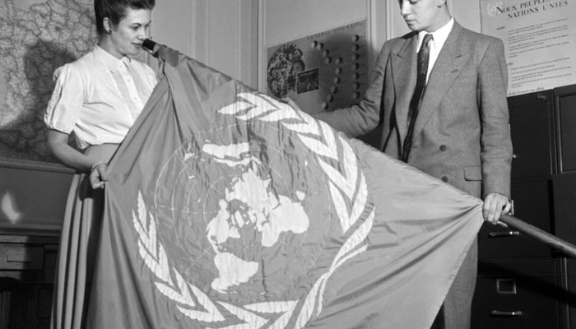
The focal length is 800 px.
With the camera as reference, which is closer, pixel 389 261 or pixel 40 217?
pixel 389 261

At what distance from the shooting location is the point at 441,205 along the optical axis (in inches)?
109

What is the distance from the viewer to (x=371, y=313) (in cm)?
270

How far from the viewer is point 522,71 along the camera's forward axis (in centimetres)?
407

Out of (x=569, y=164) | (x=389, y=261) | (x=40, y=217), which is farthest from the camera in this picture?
(x=40, y=217)

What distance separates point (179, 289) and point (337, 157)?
727mm

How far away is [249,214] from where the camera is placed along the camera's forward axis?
9.36 ft

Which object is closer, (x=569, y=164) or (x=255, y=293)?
(x=255, y=293)

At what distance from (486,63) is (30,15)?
2.69 m

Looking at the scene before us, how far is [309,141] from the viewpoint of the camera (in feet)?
9.55

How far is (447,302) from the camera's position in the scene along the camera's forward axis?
114 inches

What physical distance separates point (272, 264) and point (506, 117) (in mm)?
1002

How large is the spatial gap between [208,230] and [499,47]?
50.8 inches

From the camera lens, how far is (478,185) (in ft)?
9.62

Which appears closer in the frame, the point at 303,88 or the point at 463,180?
the point at 463,180

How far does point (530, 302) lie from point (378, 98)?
1069 mm

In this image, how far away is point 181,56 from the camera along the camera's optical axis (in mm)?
3035

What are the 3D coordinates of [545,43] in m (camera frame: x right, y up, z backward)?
(1.28, 0.60, -3.99)

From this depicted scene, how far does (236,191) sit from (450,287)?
0.84 metres

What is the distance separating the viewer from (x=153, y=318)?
8.86 feet

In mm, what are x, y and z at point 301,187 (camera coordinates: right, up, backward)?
(48, -83, -2855)

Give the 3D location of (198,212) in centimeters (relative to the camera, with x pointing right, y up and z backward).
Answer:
(-32, -17, -286)

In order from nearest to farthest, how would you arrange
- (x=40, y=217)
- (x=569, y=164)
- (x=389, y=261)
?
1. (x=389, y=261)
2. (x=569, y=164)
3. (x=40, y=217)
